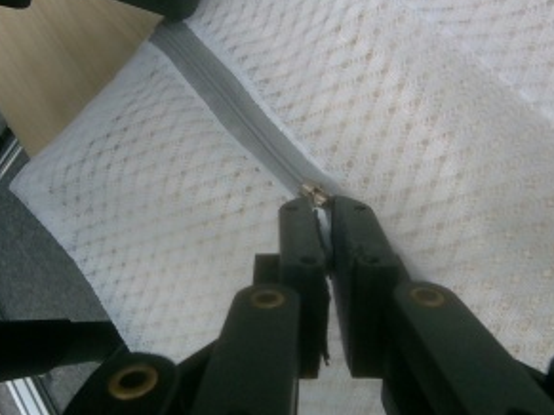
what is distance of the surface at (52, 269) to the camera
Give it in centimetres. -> Roughly 111.2 cm.
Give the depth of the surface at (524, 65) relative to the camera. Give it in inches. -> Roughly 4.8 in.
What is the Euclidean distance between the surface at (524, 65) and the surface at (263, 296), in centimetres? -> Roughly 10.8 cm.
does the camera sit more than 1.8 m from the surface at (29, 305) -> No.
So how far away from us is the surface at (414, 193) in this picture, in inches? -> Roughly 5.2 in.
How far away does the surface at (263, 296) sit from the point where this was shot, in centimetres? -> Roughly 7.1 cm.
